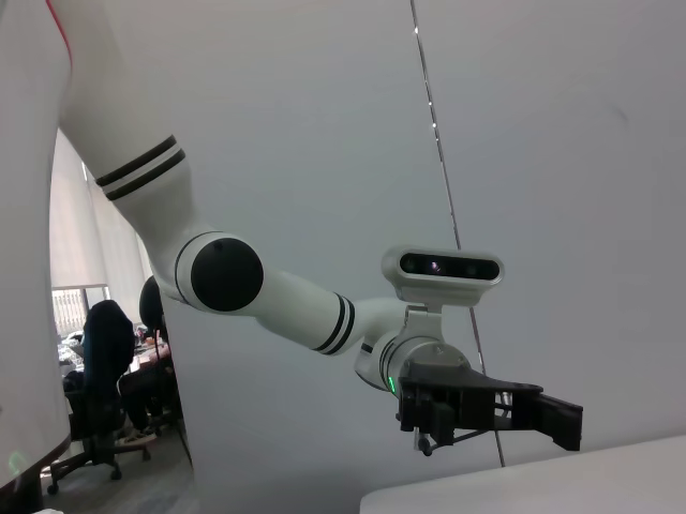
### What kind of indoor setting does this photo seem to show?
An office or lab space

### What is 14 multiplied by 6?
84

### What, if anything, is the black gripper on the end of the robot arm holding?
The gripper does not appear to be holding anything.

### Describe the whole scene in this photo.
A white robot arm with black bands reaches down from the upper left, with a camera and a black gripper mounted at its end. Behind it is a plain pale grey wall or panel with a thin line running down it. Through a gap on the left, a cluttered work area with dark office seating is visible.

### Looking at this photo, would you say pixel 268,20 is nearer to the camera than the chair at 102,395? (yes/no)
yes

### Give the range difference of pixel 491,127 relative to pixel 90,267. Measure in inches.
approx. -148.0 inches

